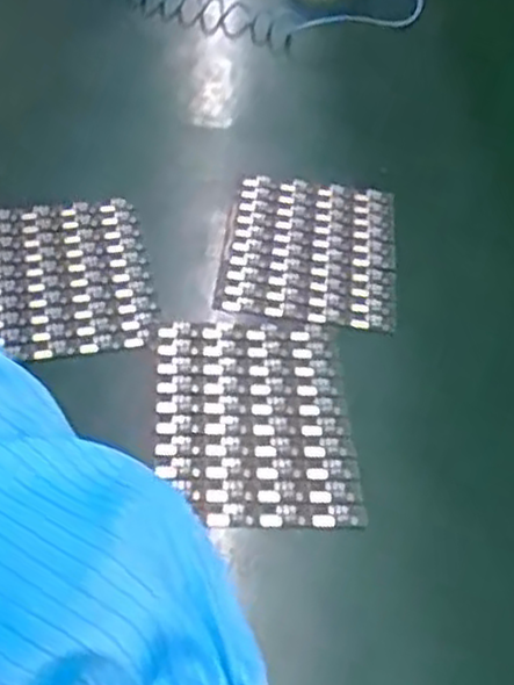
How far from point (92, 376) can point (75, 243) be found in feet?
0.27

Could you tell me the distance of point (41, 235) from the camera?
419mm

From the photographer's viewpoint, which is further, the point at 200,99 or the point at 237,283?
the point at 200,99

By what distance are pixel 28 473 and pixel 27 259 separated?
0.19m

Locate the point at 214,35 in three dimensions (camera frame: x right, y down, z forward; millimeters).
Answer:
(-29, -205, 567)

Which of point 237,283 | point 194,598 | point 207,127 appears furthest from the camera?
point 207,127

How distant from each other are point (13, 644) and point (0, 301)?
0.22m

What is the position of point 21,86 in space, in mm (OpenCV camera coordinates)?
(-155, -168, 554)

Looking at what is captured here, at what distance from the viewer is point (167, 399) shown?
364 millimetres

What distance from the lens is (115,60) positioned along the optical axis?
55.8cm

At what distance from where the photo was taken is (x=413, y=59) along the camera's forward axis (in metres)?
0.57

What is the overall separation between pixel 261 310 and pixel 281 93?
0.644 ft

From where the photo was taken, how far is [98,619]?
205 millimetres

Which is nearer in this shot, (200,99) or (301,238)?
(301,238)

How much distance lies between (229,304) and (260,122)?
0.592 feet

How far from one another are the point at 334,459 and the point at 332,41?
0.30 m

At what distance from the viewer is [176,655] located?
0.21 m

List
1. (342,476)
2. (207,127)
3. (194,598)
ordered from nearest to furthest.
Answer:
(194,598) < (342,476) < (207,127)

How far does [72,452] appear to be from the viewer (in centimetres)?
25.4

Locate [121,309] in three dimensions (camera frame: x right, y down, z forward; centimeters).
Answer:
(-6.2, -1.5, 39.4)

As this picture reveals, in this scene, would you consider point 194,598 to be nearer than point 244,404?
Yes

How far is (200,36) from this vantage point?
570mm

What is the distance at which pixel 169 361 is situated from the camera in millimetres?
376
